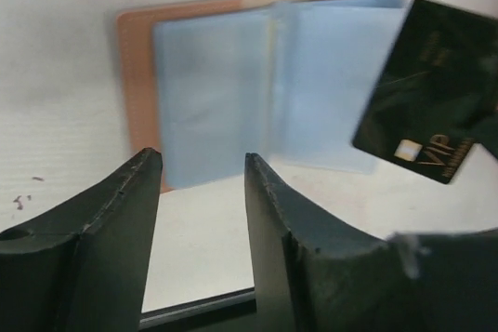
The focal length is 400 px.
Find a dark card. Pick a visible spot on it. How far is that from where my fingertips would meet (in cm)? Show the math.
Where the fingertips would meet: at (200, 159), depth ≈ 14.9 cm
Dark card: at (458, 57), depth ≈ 18.1 cm
Forward = object depth − fingertip depth = 18.1 − 14.9 = 3.2 cm
Right of the fingertips ≈ 11.6 cm
Down from the fingertips ≈ -4.3 cm
Straight-line distance = √(forward² + right² + down²) = √(3.2² + 11.6² + (-4.3)²) = 12.8 cm
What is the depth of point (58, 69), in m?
0.174
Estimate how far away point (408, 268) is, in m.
0.032
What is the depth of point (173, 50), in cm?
18.8
